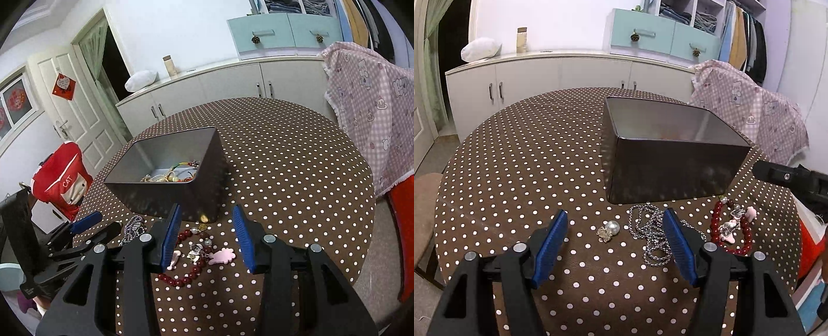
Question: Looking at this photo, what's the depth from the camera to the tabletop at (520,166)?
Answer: Approx. 178 mm

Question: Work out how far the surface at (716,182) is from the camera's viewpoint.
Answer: Approx. 171 mm

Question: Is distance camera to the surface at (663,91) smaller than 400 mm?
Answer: No

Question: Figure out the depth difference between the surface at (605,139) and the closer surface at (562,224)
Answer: Approx. 70 mm

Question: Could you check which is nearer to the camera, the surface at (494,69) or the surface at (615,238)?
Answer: The surface at (615,238)

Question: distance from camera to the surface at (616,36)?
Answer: Approx. 815 mm

